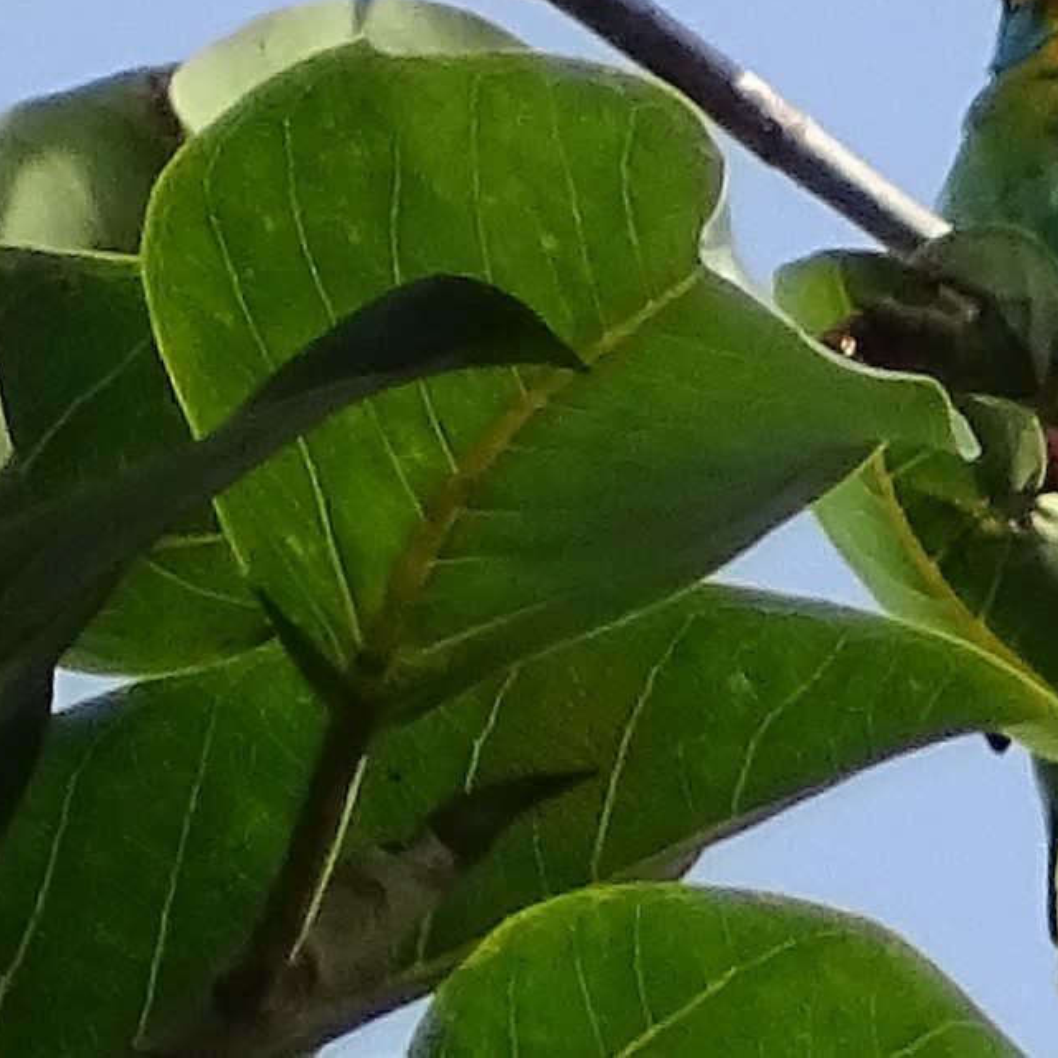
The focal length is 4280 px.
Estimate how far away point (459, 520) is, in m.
0.549
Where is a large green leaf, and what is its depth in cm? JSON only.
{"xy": [494, 453], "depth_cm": 54.5}
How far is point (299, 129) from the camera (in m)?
0.535
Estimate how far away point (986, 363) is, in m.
0.611
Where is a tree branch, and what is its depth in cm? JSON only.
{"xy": [674, 58], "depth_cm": 71.8}
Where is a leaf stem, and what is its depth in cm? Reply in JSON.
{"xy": [302, 867], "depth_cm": 54.4}
